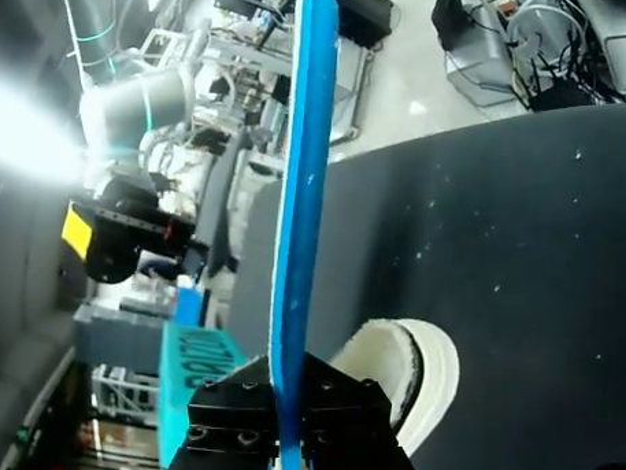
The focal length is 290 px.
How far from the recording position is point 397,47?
153.0 centimetres

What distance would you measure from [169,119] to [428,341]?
42.7 cm

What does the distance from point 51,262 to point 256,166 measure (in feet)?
14.06

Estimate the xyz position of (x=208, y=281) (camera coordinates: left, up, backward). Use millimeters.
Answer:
(503, -224, -1329)

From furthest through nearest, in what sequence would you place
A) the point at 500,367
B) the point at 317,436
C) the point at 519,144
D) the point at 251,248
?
the point at 251,248
the point at 519,144
the point at 500,367
the point at 317,436

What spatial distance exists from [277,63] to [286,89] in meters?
0.37

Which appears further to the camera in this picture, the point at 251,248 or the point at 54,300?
the point at 54,300

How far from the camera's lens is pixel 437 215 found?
0.21m

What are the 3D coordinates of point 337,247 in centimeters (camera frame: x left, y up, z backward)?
(-2.9, -1.4, -33.5)

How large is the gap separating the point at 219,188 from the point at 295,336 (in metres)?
1.45

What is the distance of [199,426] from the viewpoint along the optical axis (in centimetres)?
6.6

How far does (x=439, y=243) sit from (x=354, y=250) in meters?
0.11

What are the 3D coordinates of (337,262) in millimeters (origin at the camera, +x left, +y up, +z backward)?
(-28, -31, -327)

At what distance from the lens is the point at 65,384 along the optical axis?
123.18 inches

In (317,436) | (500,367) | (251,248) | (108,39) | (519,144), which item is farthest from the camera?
(251,248)

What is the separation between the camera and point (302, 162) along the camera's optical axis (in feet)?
0.22

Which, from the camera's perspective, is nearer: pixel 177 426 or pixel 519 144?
pixel 519 144

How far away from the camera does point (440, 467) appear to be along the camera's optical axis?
0.14 m

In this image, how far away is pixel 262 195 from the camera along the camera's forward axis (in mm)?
665

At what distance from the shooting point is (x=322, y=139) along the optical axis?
66 millimetres

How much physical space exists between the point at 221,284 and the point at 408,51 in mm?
1709

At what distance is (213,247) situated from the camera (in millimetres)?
1239

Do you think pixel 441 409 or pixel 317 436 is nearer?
pixel 317 436
